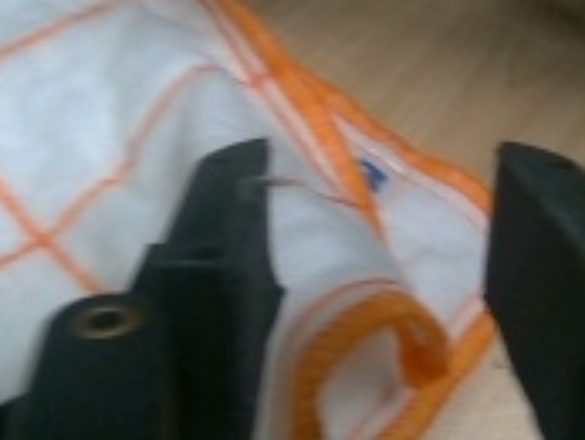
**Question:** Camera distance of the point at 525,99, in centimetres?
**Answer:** 22.9 cm

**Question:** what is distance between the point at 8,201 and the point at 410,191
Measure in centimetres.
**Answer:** 10.0 cm

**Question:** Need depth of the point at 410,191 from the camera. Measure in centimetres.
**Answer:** 19.6 cm

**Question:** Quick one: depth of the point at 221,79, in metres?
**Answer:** 0.189 m

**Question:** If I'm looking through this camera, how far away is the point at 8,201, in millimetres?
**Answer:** 165 mm

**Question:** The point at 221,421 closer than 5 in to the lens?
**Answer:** Yes

